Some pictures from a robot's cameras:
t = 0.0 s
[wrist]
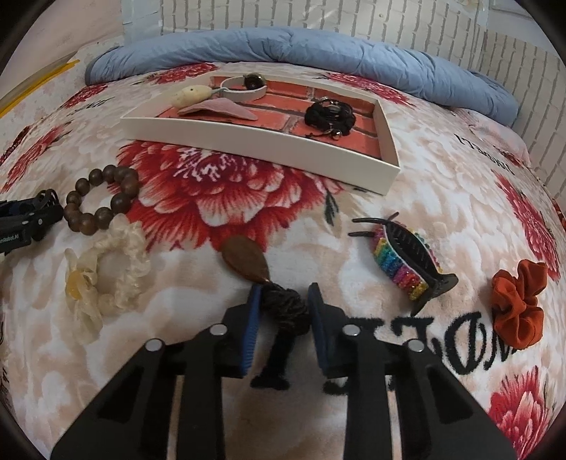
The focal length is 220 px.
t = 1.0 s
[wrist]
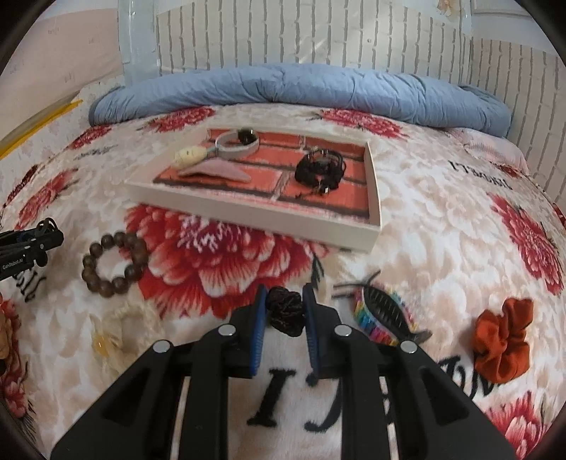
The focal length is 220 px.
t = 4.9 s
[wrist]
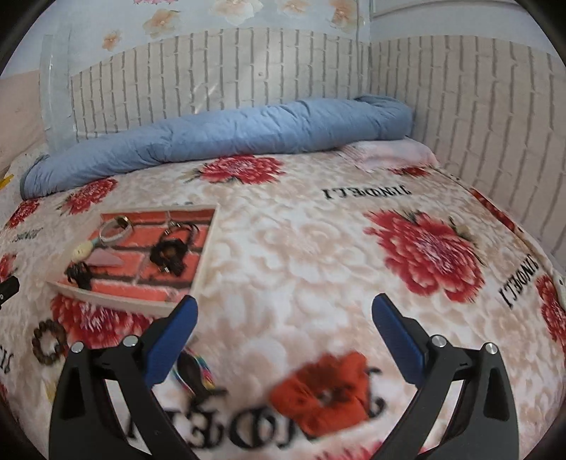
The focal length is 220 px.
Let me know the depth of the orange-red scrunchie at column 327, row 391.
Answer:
It's roughly 155 millimetres from the lens.
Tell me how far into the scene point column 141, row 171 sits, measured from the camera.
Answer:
Roughly 680 millimetres from the viewpoint.
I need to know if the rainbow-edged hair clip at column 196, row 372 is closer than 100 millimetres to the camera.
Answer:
No.
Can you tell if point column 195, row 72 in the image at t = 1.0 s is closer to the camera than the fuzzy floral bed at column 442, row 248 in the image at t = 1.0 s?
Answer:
No.
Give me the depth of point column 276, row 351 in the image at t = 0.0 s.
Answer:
The depth is 105 millimetres.
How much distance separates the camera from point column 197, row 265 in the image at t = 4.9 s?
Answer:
The camera is 324 millimetres from point column 197, row 265 in the image at t = 4.9 s.
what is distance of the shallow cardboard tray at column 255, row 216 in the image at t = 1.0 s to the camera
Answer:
About 218 millimetres.
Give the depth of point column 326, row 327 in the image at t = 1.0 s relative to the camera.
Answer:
Its depth is about 80 millimetres.
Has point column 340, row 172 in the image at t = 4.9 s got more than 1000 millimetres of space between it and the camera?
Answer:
No.
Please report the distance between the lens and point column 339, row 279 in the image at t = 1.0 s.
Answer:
Looks like 195 millimetres.
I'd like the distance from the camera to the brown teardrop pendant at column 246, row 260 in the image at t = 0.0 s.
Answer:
Roughly 134 millimetres.
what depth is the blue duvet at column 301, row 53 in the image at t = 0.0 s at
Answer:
Maybe 540 millimetres.
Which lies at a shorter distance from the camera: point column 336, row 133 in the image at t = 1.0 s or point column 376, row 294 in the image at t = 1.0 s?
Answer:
Point column 376, row 294 in the image at t = 1.0 s is closer.
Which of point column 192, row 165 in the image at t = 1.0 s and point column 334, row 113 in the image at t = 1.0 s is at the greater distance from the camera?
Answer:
It would be point column 334, row 113 in the image at t = 1.0 s.
